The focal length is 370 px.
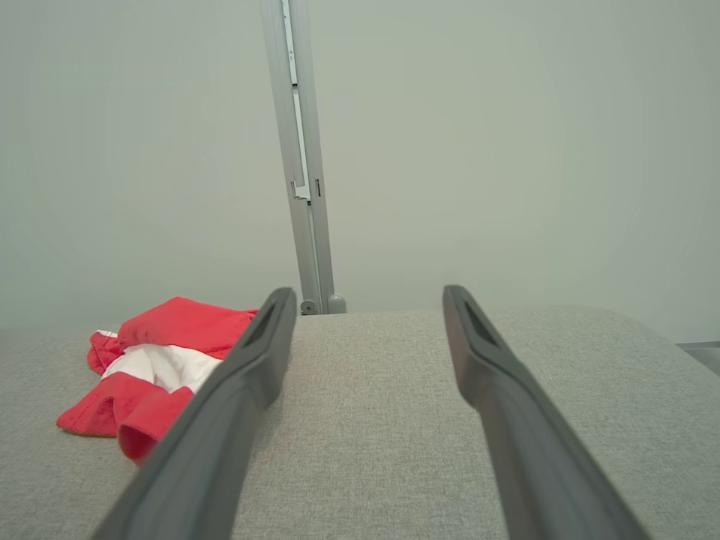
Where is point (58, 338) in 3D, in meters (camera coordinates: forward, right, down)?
(0.468, -0.395, 0.090)

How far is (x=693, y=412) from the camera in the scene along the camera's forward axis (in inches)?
11.85

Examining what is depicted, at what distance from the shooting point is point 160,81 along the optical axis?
0.584 meters

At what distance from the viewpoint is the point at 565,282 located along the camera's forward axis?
2.277 ft

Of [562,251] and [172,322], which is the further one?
[562,251]

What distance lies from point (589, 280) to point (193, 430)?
776 mm

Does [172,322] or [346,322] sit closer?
[172,322]

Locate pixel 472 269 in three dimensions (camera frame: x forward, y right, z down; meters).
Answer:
(0.688, 0.210, -0.001)

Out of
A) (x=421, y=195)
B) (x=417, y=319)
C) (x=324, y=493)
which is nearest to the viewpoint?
(x=324, y=493)

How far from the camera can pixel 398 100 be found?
0.586 m

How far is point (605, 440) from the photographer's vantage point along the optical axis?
0.918 ft

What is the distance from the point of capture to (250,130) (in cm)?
60.4

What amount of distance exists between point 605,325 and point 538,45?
1.396 ft

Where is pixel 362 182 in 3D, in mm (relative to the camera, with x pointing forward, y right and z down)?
(630, 5, -149)

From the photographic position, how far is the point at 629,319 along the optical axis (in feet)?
1.451

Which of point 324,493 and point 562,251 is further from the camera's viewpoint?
point 562,251

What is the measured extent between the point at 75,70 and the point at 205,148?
243 millimetres

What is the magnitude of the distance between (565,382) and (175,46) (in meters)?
0.702

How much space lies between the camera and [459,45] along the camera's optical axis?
21.91 inches

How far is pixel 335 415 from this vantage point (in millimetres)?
312

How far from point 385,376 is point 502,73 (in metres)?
0.498

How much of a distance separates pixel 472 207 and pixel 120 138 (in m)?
0.619

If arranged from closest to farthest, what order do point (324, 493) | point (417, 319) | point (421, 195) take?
point (324, 493), point (417, 319), point (421, 195)
